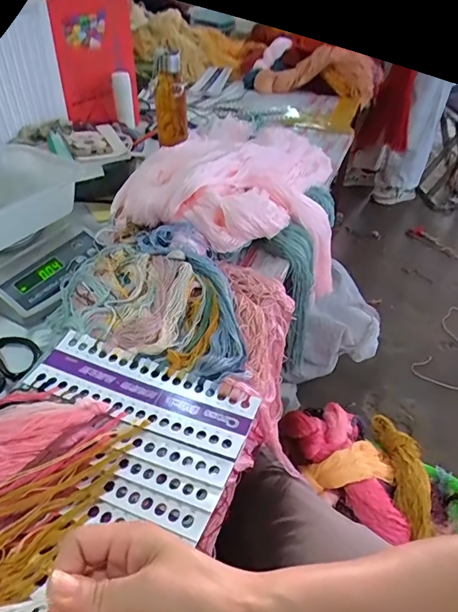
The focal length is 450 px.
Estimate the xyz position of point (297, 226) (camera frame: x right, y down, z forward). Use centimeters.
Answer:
(12.1, -14.0, 79.4)

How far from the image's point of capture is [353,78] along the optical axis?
4.303 ft

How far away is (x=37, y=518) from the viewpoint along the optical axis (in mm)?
394

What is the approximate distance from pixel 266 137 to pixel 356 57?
0.543 metres

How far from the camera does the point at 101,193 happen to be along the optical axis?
2.883ft

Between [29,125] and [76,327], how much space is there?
23.92 inches

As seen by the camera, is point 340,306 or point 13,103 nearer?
point 13,103

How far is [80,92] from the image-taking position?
1.064m

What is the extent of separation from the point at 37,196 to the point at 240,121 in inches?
21.09

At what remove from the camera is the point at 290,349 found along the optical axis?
33.69 inches

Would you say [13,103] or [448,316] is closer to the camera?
[13,103]

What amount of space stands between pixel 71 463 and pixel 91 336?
0.159 m

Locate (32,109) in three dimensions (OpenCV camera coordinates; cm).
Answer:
(-40.7, -40.8, 93.3)

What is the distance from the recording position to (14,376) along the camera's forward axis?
1.810ft

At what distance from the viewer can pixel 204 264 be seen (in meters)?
0.645

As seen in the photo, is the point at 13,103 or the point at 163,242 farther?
the point at 13,103

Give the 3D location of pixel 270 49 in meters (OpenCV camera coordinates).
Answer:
(0.130, -0.800, 1.403)

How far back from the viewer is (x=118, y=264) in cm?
65.7

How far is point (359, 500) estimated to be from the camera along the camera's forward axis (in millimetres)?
870

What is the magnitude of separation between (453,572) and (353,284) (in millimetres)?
1043

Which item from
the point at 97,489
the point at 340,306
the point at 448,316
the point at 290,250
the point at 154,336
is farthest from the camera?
the point at 448,316

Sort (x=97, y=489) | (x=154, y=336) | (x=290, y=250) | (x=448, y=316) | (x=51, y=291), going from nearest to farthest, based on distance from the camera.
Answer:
(x=97, y=489), (x=154, y=336), (x=51, y=291), (x=290, y=250), (x=448, y=316)

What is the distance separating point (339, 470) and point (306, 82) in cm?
114.4
